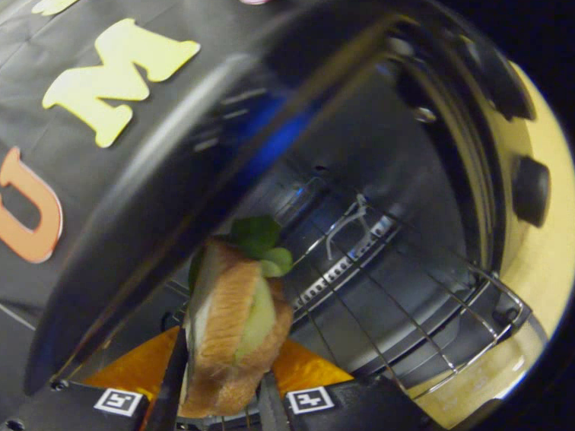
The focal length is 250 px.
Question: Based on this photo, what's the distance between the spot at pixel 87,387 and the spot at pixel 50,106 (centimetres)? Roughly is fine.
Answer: 73 centimetres

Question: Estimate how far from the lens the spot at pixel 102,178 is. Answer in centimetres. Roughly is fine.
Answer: 43 centimetres

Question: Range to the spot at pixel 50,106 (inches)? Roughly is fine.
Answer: 14 inches

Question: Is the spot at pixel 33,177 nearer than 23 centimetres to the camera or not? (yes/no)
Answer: No

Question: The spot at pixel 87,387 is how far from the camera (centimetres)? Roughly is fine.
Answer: 4 centimetres

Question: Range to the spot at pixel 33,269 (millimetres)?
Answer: 414 millimetres

